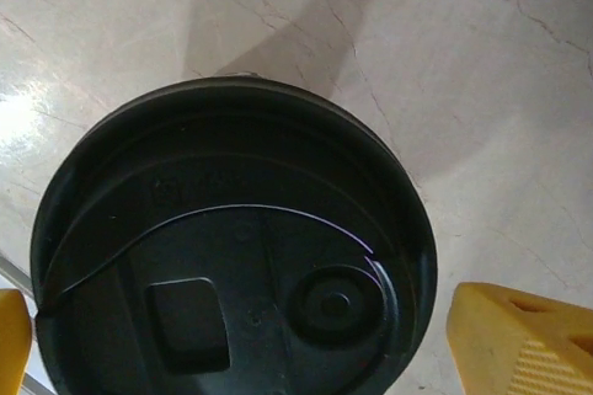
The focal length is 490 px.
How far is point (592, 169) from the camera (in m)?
0.205
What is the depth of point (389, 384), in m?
0.097
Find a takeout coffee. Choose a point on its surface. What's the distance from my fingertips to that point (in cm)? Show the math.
Where the fingertips would meet: pixel (236, 314), depth ≈ 9.3 cm
Takeout coffee: pixel (235, 241), depth ≈ 8.8 cm
Forward = object depth − fingertip depth = 8.8 − 9.3 = -0.5 cm
Right of the fingertips ≈ 0.0 cm
Down from the fingertips ≈ -1.5 cm
Straight-line distance = √(forward² + right² + down²) = √((-0.5)² + 0.0² + (-1.5)²) = 1.6 cm
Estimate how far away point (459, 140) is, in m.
0.205
